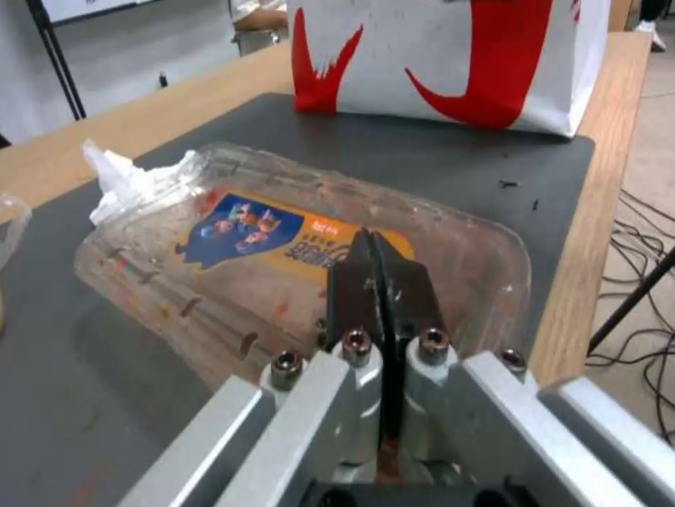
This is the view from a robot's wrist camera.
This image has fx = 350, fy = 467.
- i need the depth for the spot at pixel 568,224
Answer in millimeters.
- ~211 mm
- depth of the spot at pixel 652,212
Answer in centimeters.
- ~142.0 cm
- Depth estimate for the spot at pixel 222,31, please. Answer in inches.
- ~117.9 in
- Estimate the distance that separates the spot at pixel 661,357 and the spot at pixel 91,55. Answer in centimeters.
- ~316.8 cm
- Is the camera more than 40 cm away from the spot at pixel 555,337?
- no
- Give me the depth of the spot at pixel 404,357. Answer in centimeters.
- ~9.5 cm
